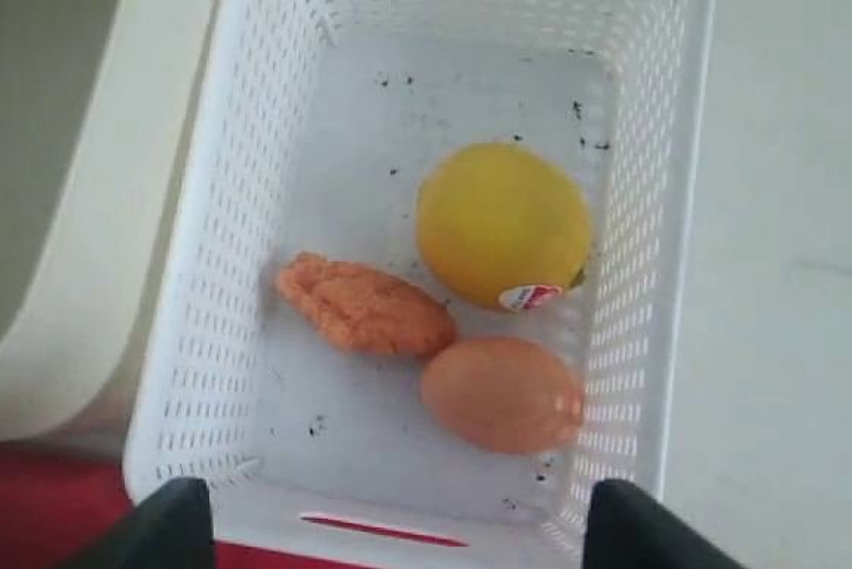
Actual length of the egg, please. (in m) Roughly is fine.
~0.06 metres
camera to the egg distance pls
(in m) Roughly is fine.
~0.25 metres
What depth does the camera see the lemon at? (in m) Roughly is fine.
~0.25 metres
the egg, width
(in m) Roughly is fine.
~0.04 metres
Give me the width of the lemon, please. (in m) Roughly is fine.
~0.06 metres
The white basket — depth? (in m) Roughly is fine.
~0.23 metres
